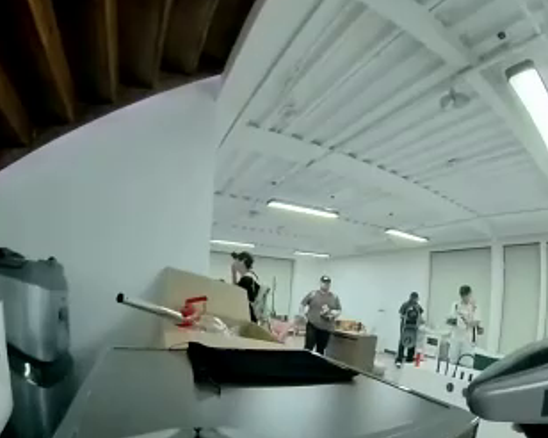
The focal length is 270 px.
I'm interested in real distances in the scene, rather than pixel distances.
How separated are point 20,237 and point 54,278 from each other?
556 millimetres

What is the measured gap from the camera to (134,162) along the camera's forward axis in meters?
1.48

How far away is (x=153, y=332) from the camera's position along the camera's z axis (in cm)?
136.9

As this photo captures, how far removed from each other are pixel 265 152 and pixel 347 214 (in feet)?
8.26

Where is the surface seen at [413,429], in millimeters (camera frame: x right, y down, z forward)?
(205, 255, 283)

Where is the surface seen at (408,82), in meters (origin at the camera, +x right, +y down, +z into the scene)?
(1.052, -1.067, 2.095)

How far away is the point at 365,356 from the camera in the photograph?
4.28 metres

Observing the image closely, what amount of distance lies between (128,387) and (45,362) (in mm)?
741

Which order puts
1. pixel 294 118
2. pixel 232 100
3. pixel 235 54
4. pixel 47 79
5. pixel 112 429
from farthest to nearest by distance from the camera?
1. pixel 294 118
2. pixel 232 100
3. pixel 235 54
4. pixel 47 79
5. pixel 112 429

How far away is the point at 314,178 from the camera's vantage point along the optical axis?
368.8cm

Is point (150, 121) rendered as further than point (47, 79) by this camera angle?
Yes

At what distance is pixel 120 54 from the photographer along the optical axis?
49.90 inches

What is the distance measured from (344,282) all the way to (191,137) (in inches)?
194.64

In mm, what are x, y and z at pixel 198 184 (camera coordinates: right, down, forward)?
(-464, -232, 1693)

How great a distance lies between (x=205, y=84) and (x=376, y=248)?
16.376 ft

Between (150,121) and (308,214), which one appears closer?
(150,121)

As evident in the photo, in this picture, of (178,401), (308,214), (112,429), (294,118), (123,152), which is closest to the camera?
(112,429)

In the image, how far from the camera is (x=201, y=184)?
1.71 m

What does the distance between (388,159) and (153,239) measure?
279.3 cm

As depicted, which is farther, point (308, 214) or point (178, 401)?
point (308, 214)

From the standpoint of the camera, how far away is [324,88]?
2.23 m

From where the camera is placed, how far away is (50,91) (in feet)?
3.32

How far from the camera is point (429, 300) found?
17.788 ft
